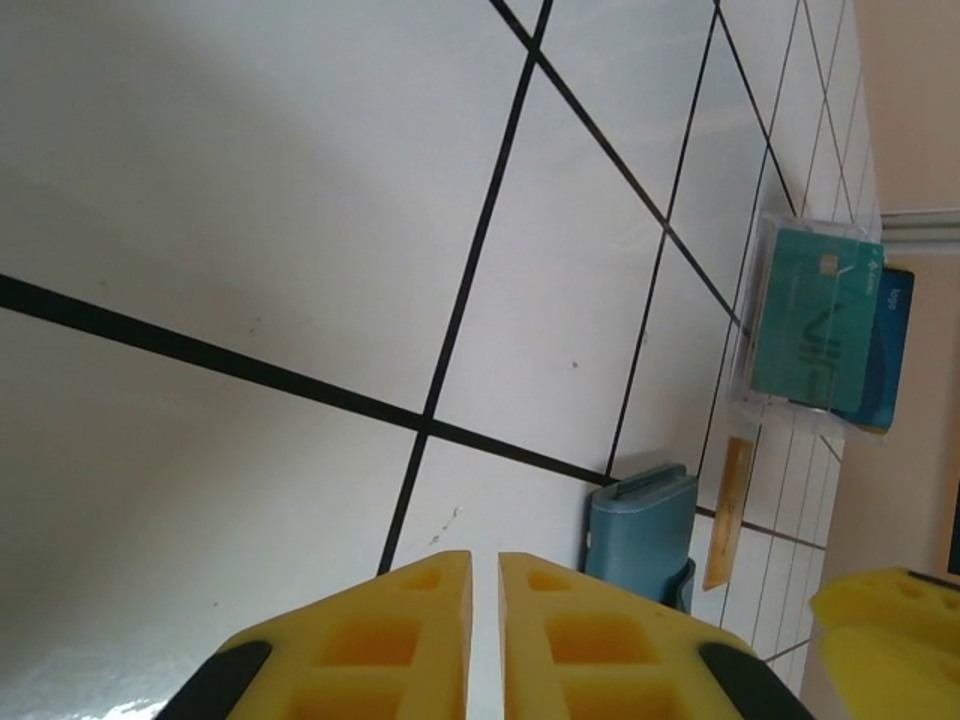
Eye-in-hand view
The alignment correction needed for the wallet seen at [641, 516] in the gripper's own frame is 56 millimetres to the right and 68 millimetres down.
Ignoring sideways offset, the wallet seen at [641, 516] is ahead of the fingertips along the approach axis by 94 millimetres.
